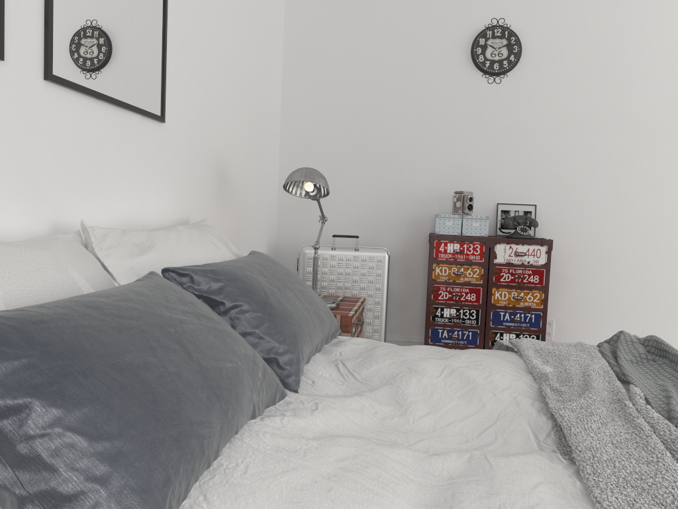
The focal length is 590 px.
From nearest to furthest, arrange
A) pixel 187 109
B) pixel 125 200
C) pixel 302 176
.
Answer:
pixel 125 200, pixel 187 109, pixel 302 176

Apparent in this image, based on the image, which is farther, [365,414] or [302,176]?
[302,176]

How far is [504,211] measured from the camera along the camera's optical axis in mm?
3923

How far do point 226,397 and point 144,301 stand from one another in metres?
0.26

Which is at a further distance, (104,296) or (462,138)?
(462,138)

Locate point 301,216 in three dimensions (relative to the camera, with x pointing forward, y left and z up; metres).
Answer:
(4.13, 0.26, 0.27)

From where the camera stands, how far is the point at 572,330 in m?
3.92

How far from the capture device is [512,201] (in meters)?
3.92

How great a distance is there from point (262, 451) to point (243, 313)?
609 mm

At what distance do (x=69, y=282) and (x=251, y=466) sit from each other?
547mm

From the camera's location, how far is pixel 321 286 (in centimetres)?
381

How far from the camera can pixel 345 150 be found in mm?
4058

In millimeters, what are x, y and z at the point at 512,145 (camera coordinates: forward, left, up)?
(3902, -1155, 724)

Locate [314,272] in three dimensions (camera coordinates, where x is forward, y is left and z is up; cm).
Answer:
(306, 13, -9)

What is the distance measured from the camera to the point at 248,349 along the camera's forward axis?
135 centimetres

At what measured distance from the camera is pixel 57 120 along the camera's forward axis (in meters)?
1.64

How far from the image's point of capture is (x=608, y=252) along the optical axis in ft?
12.7

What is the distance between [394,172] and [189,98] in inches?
71.6

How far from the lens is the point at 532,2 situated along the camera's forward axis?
3830mm

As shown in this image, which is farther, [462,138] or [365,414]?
[462,138]

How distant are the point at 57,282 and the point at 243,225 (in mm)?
2227

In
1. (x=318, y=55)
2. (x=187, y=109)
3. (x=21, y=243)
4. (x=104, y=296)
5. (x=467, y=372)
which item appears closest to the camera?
(x=104, y=296)

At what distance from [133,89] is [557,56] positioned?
9.45 ft
